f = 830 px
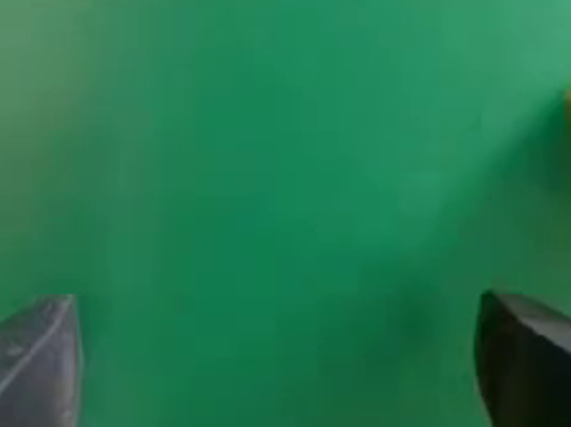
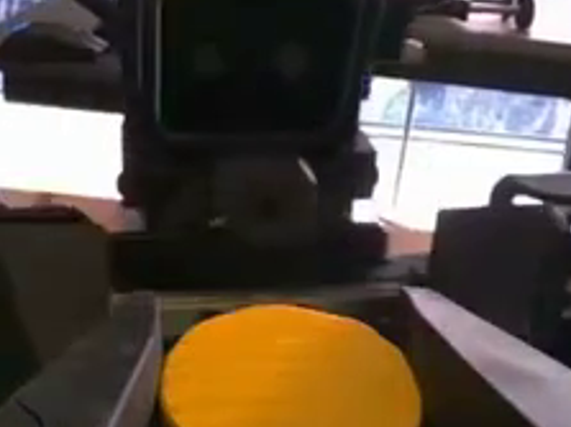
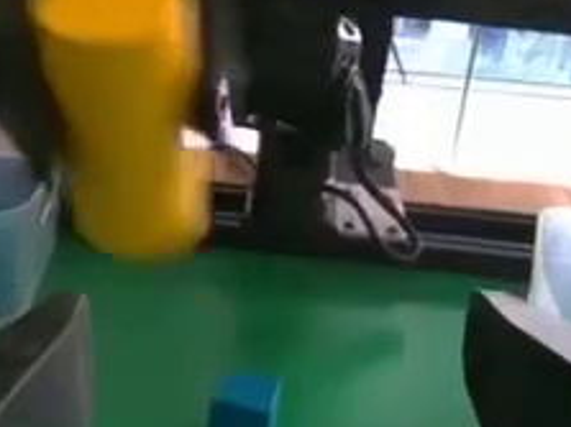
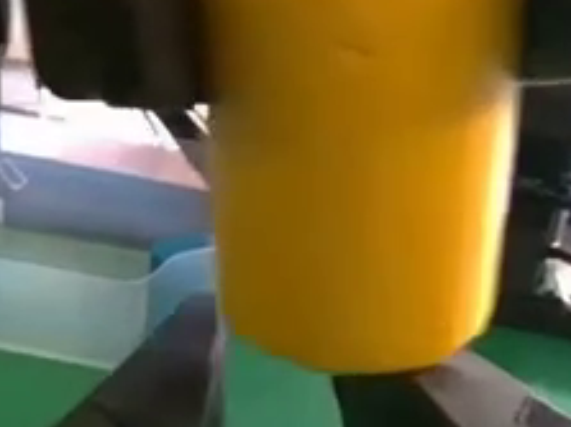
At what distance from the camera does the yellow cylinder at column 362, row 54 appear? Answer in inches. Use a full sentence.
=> As far as I can tell, the yellow cylinder at column 362, row 54 is 2.7 inches from the camera.
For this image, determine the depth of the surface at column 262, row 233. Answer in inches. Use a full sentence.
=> The depth of the surface at column 262, row 233 is 3.1 inches.
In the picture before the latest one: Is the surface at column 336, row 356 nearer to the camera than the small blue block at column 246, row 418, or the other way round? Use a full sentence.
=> Of the small blue block at column 246, row 418 and the surface at column 336, row 356, the one in front from the camera's view is the small blue block at column 246, row 418.
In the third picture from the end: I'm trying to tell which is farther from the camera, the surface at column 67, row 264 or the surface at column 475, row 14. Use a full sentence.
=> Comparing the surface at column 475, row 14 and the surface at column 67, row 264, the more distant object is the surface at column 475, row 14.
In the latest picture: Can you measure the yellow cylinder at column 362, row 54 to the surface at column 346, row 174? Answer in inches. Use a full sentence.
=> The distance from the yellow cylinder at column 362, row 54 to the surface at column 346, row 174 is 0.4 inches.
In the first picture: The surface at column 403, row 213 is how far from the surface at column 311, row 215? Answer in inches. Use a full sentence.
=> The 3D distance between the surface at column 311, row 215 and the surface at column 403, row 213 comes to 0.5 inches.
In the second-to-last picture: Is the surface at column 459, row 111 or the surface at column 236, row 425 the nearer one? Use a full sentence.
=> Between the surface at column 459, row 111 and the surface at column 236, row 425, the one more in the foreground is the surface at column 236, row 425.
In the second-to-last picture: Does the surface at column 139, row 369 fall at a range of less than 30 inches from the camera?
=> yes
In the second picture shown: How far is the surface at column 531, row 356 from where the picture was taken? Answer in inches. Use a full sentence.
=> Seen from the camera, the surface at column 531, row 356 lies at a depth of 3.4 inches.
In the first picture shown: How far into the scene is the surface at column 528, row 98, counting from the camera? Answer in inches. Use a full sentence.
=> The surface at column 528, row 98 sits 4.7 inches from the camera.
